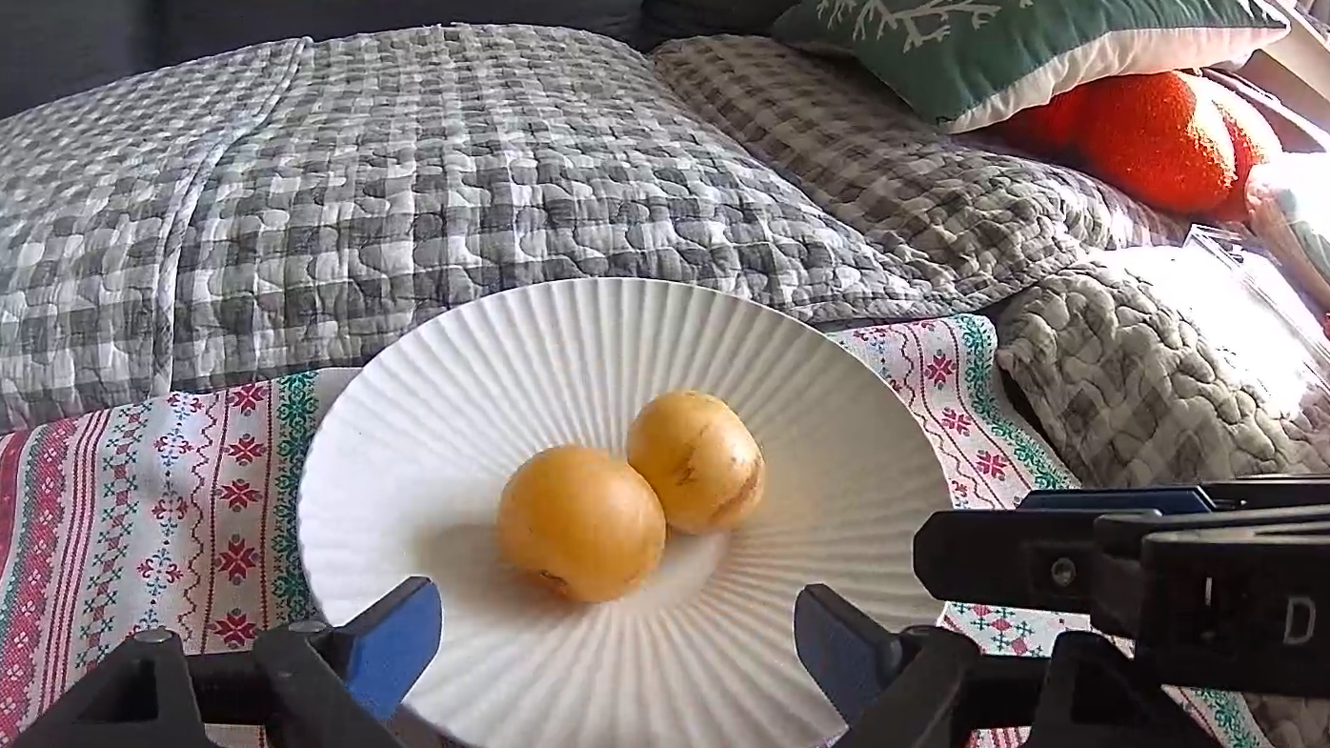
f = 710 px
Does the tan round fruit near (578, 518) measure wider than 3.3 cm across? yes
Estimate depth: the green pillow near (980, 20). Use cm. 37 cm
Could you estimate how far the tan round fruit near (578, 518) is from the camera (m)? 0.20 m
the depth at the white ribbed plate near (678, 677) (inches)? 7 in
